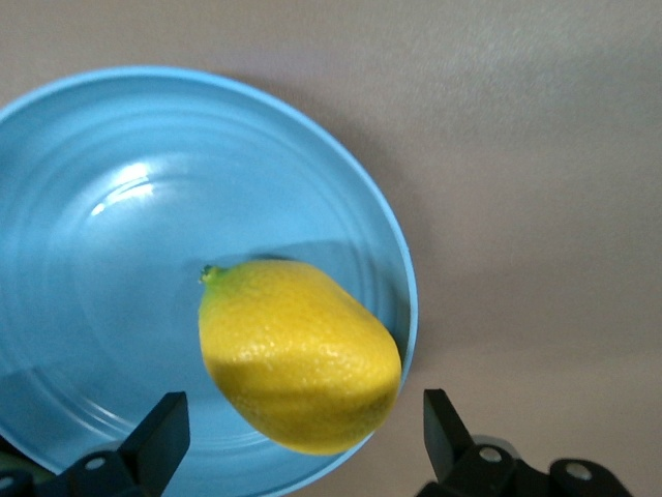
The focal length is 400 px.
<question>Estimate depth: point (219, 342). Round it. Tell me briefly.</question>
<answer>I'd say 5 inches.</answer>
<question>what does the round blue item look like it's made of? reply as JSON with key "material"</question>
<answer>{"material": "plastic"}</answer>
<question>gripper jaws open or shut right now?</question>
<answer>The gripper jaws are open, with a wide gap between them.</answer>
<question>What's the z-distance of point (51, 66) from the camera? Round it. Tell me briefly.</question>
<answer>That's 6 inches.</answer>
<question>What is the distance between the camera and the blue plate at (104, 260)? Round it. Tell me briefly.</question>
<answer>That's 7 inches.</answer>
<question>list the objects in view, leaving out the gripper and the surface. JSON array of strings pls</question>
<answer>["lemon", "blue plate"]</answer>
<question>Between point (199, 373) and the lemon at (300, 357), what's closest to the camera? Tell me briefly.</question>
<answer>The lemon at (300, 357) is the nearer one.</answer>
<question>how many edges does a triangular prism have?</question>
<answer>9 edges</answer>
